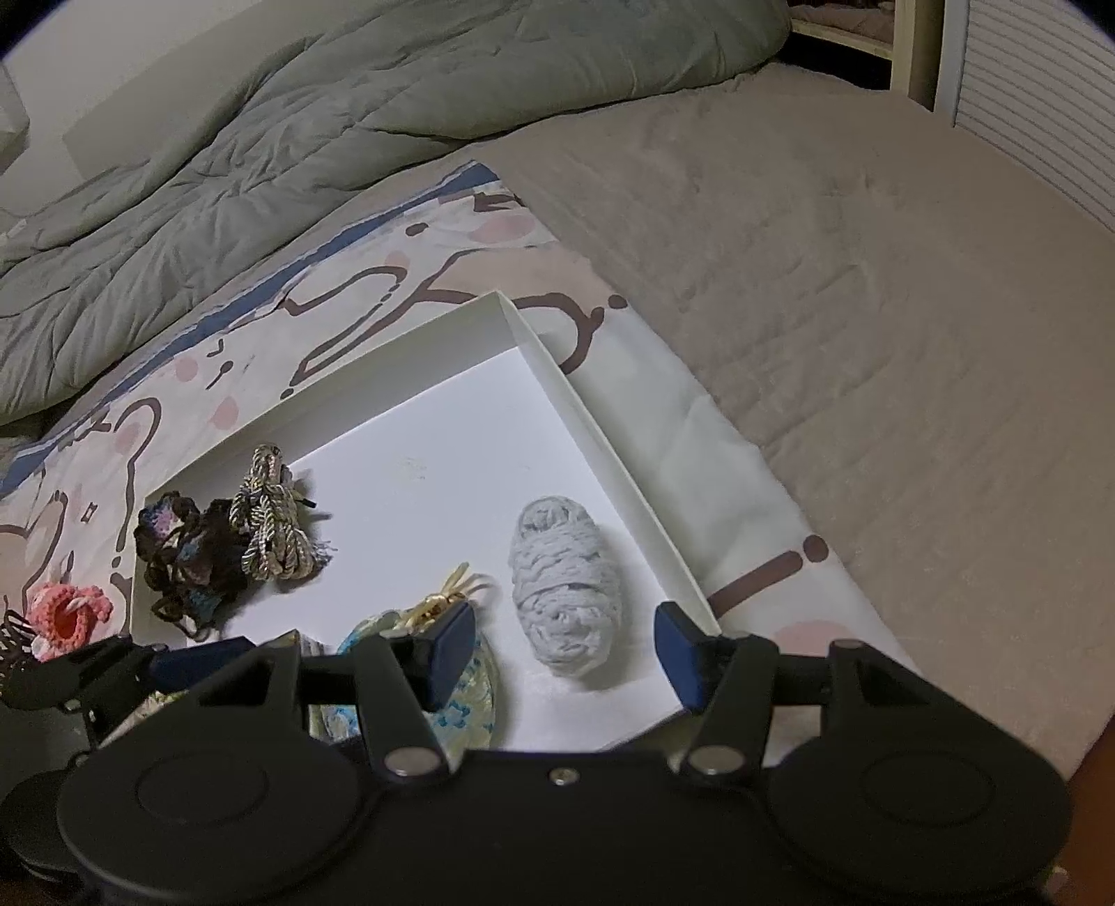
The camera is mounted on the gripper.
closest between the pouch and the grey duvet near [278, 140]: pouch
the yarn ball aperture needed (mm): 48
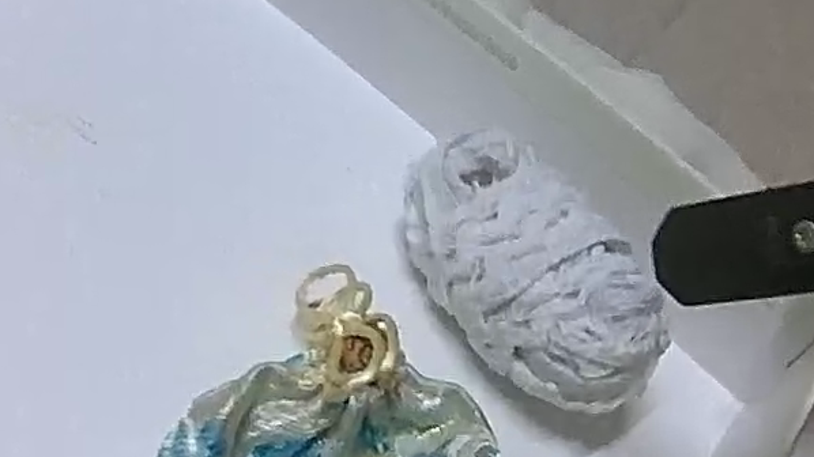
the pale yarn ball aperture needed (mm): 46
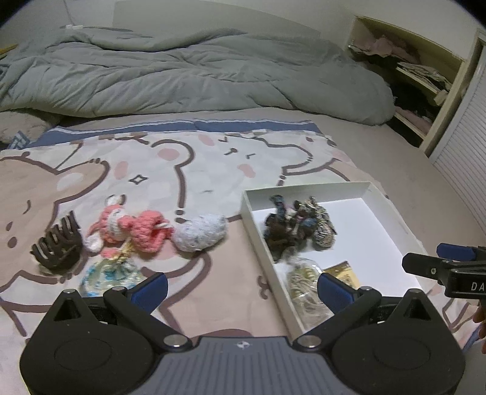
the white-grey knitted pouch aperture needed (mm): 47
